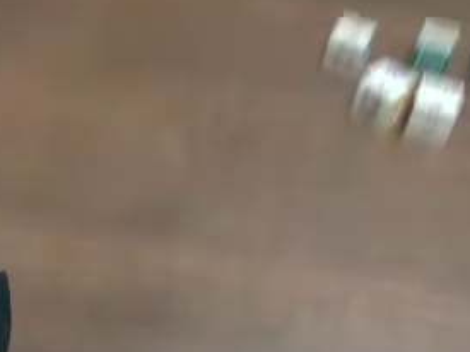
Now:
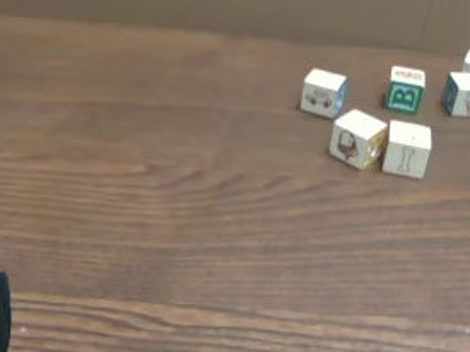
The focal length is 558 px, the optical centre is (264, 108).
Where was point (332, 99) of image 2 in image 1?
[356, 60]
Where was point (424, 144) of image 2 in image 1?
[451, 111]
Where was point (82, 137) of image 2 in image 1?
[99, 75]
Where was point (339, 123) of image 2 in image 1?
[364, 83]
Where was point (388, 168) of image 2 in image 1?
[410, 134]
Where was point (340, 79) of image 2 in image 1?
[366, 37]
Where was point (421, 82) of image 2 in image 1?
[448, 50]
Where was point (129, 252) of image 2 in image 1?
[142, 194]
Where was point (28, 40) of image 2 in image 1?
out of view
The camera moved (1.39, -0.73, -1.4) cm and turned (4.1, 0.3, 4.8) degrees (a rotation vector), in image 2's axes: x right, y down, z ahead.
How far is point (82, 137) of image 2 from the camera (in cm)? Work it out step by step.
Same point in image 1: (99, 75)
Lens distortion: small
Without the rotation = (99, 75) rotated by (-4.1, -0.3, -4.8) degrees = (95, 129)
Shift in x = 95 − 82 = 13 px
Pixels from centre = 95 − 264 = -169 px
Depth = (focal length × move right − pixels from centre × move ahead) ÷ shift = (558 × 1.39 − (-169) × (-1.4)) ÷ 13 = (775.62 − 236.6) ÷ 13 = 539.02 ÷ 13 = 41.5 cm
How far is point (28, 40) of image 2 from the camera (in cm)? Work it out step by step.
Same point in image 1: out of view, so can't triangulate
Depth by eye ≈ 55.8 cm
